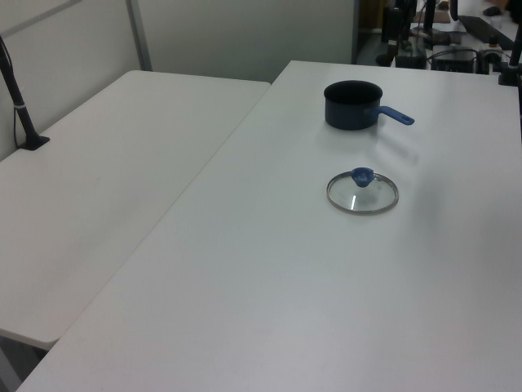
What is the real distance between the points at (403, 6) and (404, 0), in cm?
1.1
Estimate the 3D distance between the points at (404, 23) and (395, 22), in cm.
3.7
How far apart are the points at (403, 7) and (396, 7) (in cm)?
1.4
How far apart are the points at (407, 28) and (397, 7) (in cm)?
10.8
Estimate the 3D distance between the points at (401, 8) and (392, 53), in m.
0.090
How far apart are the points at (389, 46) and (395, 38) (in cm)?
3.4
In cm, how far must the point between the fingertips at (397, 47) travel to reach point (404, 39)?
4.4
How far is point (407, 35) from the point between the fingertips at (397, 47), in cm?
4.7
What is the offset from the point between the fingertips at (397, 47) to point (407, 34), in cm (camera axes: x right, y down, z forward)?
2.7, -3.5, 1.7
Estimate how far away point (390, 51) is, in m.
1.057
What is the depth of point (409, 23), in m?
1.105
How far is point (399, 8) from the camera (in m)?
1.009
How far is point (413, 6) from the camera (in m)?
1.045
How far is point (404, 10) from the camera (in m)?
1.012
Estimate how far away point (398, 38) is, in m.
1.033
